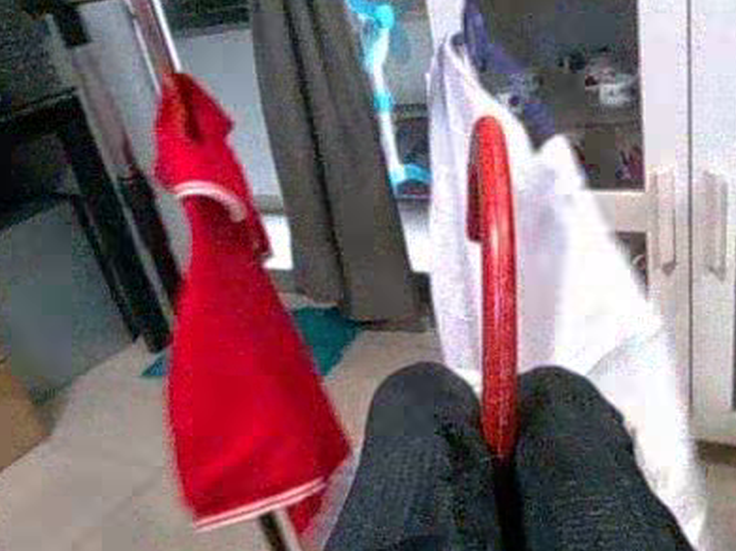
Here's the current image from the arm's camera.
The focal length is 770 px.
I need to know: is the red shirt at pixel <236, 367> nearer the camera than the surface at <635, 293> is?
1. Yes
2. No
2

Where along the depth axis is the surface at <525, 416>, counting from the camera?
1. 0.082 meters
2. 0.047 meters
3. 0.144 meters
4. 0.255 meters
1

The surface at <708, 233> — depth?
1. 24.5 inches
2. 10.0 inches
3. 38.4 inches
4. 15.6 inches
3

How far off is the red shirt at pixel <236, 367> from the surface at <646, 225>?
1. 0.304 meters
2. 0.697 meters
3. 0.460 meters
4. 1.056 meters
2

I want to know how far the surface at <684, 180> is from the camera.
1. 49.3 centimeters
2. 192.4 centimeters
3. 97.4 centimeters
3

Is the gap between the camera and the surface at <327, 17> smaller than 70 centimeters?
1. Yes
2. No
2

